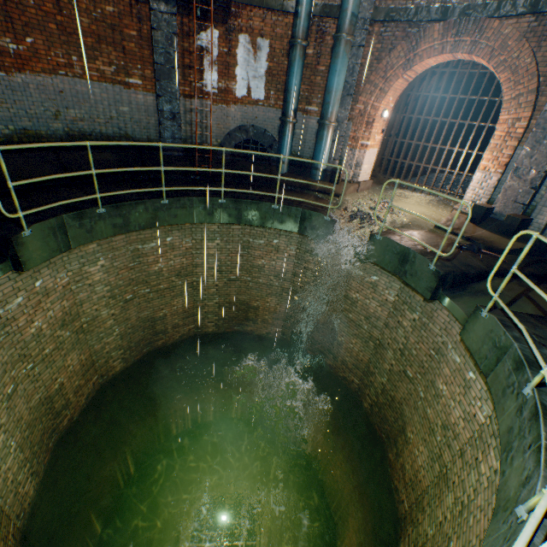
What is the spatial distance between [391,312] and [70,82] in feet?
33.3

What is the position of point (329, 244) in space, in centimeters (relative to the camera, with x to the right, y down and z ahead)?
(157, -83, 768)

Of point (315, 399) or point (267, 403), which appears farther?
point (267, 403)

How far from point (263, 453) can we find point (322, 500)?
2930 mm

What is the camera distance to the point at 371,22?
7789mm

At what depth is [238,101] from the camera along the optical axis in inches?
359

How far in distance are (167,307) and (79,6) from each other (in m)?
7.90

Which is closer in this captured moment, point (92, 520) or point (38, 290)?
point (38, 290)

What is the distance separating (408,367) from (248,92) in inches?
372

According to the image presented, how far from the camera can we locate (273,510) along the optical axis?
1071cm

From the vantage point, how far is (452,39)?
704 cm

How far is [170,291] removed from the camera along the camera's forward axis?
830 cm

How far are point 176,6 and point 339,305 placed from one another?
9.47m

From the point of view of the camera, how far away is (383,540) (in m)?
6.33

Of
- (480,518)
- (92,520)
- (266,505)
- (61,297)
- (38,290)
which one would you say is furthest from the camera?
(266,505)

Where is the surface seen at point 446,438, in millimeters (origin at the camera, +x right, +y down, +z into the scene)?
(3075, 2938, 4859)

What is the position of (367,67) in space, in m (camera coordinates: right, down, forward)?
(2.85, -6.20, 8.25)

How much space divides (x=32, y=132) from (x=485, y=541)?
1080cm

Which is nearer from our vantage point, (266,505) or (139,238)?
(139,238)

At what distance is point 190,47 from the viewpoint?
812 cm

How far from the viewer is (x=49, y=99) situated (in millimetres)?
6953

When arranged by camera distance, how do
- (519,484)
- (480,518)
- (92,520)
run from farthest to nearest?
(92,520) → (480,518) → (519,484)

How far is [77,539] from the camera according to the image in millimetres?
7305
